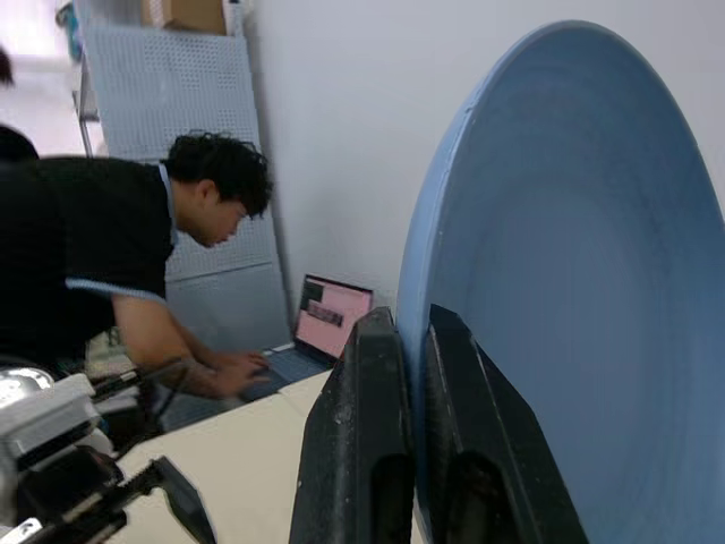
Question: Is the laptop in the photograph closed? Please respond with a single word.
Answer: No

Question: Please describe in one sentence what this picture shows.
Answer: A black gripper holds a blue plate upright in the foreground, while a dark-haired person in a black shirt leans over a laptop in the background.

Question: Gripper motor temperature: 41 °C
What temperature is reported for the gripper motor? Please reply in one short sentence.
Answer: The reported gripper motor temperature is 41 °C.

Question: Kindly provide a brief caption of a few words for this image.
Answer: Gripper holding a blue plate

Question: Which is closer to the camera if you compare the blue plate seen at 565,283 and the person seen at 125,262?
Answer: blue plate

